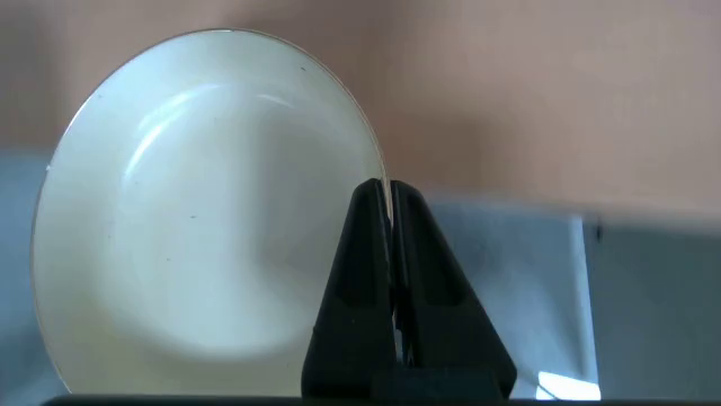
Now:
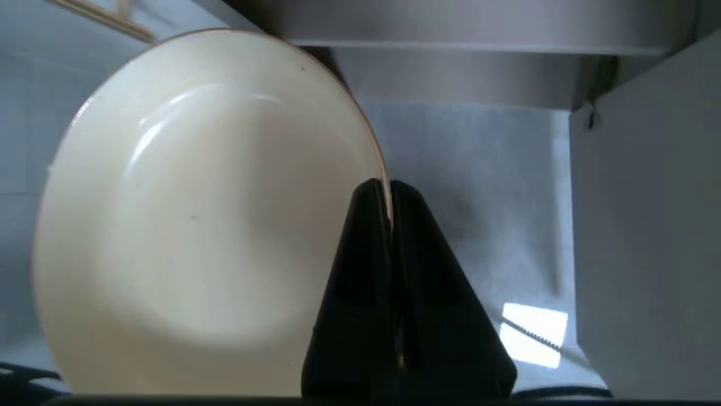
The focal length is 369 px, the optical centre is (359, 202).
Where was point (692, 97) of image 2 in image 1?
[656, 250]
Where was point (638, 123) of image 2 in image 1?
[628, 252]
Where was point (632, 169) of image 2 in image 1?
[627, 286]
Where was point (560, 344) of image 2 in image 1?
out of view
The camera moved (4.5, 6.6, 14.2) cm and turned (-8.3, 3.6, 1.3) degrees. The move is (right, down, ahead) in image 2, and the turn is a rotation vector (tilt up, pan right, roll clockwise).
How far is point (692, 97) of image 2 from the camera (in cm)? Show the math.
In image 1: (656, 250)
Lens distortion: small
With the camera's turn undone = (656, 250) rotated by (8.3, -3.6, -1.3) degrees = (618, 189)
Shift in y = 189 - 97 = 92 px
Pixels from centre = 189 - 202 = -13 px
Depth = (focal length · move down - pixels from centre · move ahead) / shift = (369 · 6.6 - (-13) · 14.2) / 92 = (2435.4 - (-184.6)) / 92 = 2620 / 92 = 28.5 cm
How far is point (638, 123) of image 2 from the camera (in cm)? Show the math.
In image 1: (628, 252)
Lens distortion: small
With the camera's turn undone = (628, 252) rotated by (8.3, -3.6, -1.3) degrees = (593, 192)
Shift in y = 192 - 123 = 69 px
Pixels from centre = 192 - 202 = -10 px
Depth = (focal length · move down - pixels from centre · move ahead) / shift = (369 · 6.6 - (-10) · 14.2) / 69 = (2435.4 - (-142)) / 69 = 2577.4 / 69 = 37.4 cm
